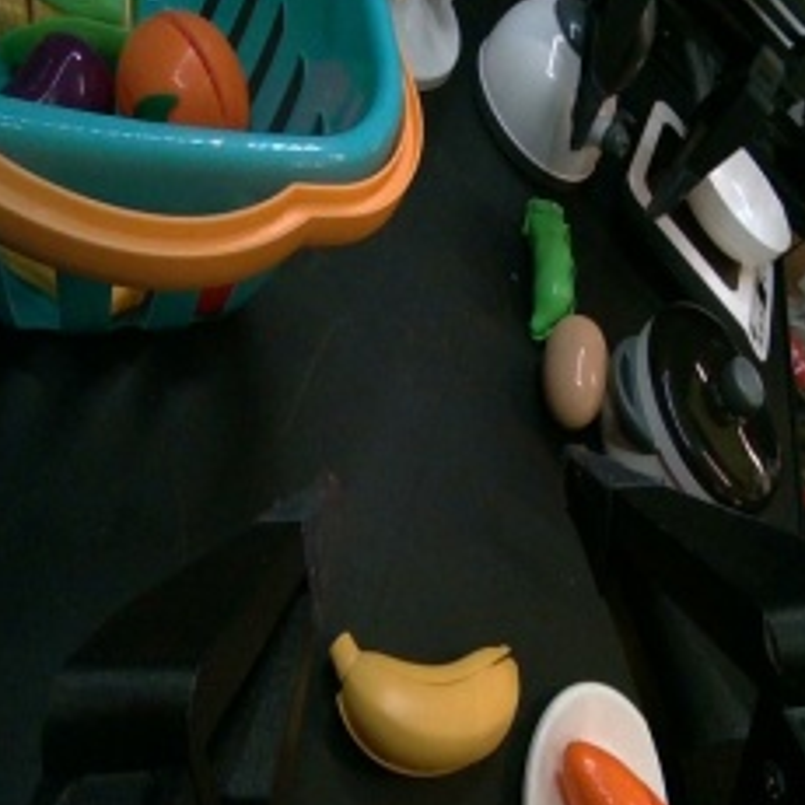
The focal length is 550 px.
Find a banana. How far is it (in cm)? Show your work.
Pixel: (428, 701)
Opposite edges: (336, 699), (514, 715)
Size in pixels = sqrt((514 - 336)^2 + (715 - 699)^2) = 179 px
True size ≈ 8.3 cm
Depth = focal length * true size / size in pixels = 550 * 8.3 / 179 = 25.5 cm
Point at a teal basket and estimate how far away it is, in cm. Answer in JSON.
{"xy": [246, 159], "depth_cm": 15.2}
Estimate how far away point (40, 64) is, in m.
0.232
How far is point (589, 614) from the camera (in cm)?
33.8
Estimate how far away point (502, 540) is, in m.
0.325
